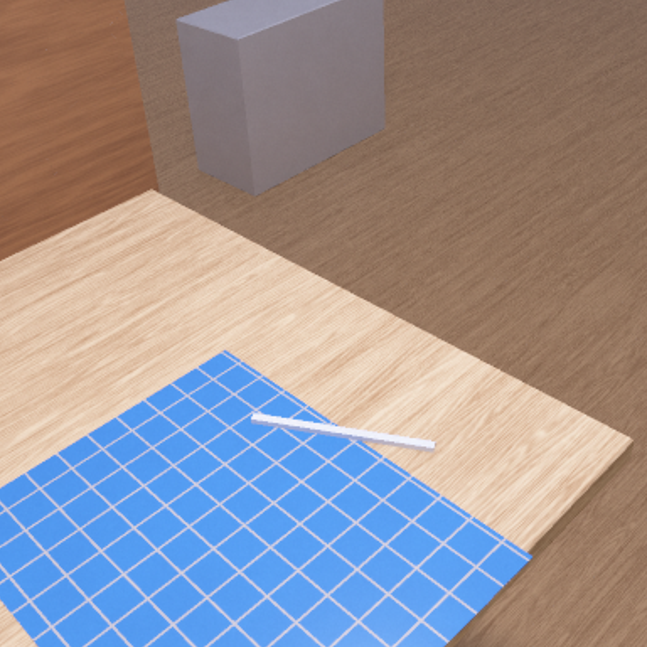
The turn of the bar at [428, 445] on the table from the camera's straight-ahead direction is 72 degrees.
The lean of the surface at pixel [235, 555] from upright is 90 degrees.
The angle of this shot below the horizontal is 38 degrees.
